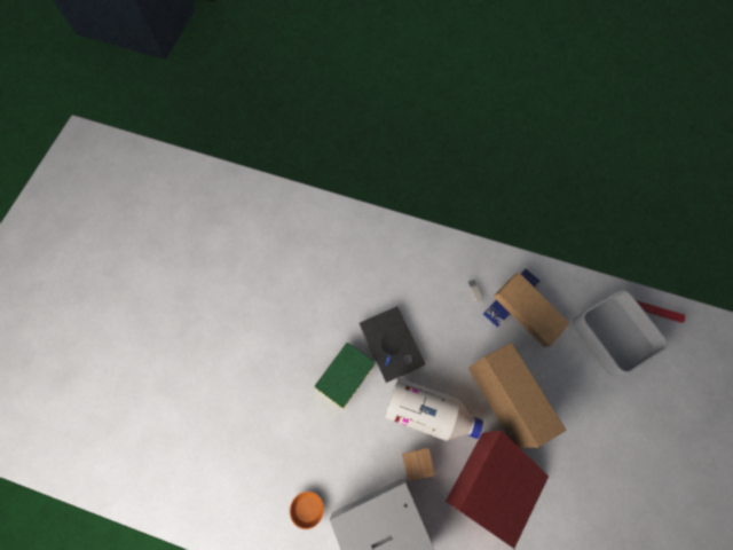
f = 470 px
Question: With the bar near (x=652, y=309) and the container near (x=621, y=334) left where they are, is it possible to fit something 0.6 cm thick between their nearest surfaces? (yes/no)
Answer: Yes

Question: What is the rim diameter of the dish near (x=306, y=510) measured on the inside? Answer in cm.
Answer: 4.7 cm

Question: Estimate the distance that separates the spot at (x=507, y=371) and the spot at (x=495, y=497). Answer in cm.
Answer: 17.3 cm

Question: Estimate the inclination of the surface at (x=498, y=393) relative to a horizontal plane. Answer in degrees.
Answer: 89°

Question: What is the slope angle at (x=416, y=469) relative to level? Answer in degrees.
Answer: 0°

